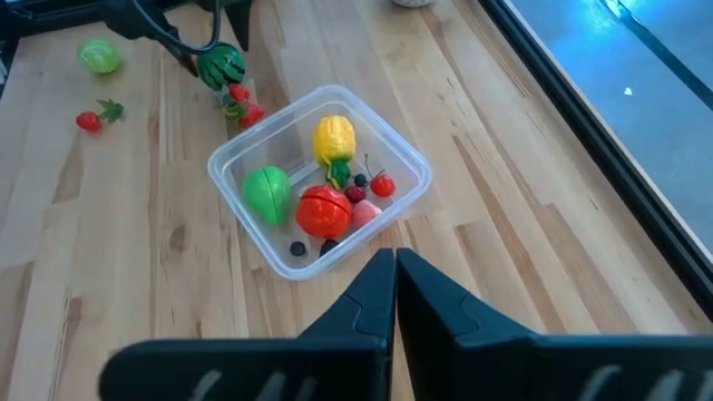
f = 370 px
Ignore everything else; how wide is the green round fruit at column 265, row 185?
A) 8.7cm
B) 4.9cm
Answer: B) 4.9cm
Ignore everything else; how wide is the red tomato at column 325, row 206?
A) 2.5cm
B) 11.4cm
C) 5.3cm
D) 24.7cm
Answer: C) 5.3cm
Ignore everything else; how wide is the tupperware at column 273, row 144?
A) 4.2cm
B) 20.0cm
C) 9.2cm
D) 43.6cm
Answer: B) 20.0cm
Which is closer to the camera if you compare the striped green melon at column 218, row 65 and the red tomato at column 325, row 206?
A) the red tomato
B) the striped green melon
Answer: A) the red tomato
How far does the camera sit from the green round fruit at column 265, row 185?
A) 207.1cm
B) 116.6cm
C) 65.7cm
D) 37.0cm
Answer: D) 37.0cm
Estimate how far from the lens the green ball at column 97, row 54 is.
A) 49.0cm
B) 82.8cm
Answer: A) 49.0cm
